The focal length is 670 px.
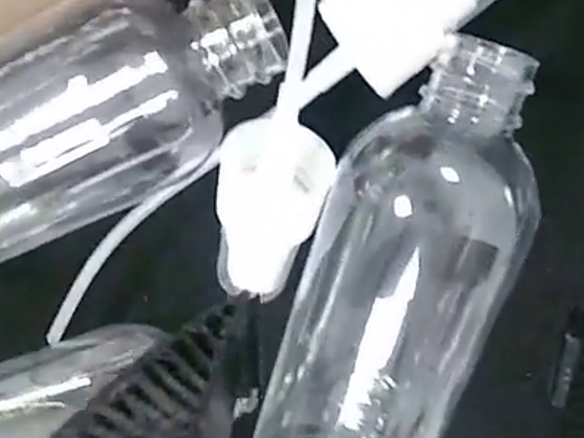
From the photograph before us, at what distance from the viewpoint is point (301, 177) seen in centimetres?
14.4

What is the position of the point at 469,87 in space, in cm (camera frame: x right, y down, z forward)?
(3.5, -2.6, 13.3)

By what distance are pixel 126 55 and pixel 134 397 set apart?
0.217 ft

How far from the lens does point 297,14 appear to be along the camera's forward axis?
0.138 metres

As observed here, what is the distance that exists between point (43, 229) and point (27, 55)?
39 mm

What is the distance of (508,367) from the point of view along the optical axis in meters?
0.171

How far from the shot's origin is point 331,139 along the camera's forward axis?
0.519 feet

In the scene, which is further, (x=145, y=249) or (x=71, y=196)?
(x=145, y=249)

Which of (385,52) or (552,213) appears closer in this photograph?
(385,52)

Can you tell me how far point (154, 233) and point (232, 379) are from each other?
7.1 cm

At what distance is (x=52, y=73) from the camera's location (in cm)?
13.6

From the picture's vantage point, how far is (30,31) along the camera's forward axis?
138mm

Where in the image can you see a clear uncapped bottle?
(395, 294)

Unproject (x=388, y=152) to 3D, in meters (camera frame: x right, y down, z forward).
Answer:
(0.020, -0.013, 0.135)

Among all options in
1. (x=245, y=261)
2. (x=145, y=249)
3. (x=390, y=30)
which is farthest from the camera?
(x=145, y=249)

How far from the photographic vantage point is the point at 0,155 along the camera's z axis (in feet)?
0.461

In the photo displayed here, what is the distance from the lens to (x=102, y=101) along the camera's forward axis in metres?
0.134

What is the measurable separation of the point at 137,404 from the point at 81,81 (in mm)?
66
